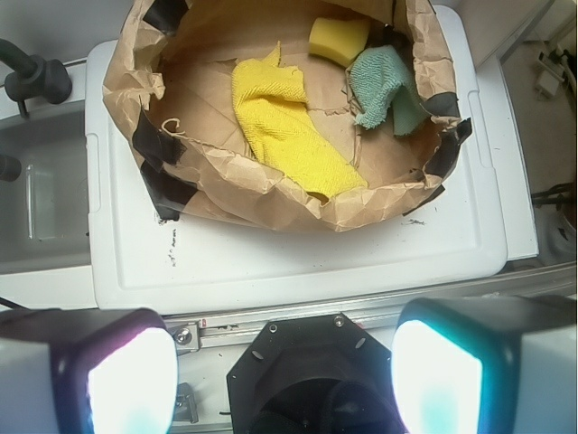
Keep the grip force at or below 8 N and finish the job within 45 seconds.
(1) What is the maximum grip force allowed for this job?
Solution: 8 N
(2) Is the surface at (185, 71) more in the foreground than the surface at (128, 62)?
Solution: no
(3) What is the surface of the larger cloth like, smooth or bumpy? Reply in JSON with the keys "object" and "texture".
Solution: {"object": "larger cloth", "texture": "bumpy"}
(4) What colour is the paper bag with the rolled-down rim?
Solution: Brown
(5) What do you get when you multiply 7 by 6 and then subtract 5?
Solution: 37
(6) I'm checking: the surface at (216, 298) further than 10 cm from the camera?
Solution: yes
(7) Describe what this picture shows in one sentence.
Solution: Seen from above with a gripper at the bottom edge, an open paper bag patched with black tape sits on a white plastic surface beside a sink, holding two cloths and a sponge.
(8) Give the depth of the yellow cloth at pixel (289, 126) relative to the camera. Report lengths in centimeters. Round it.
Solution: 28 cm
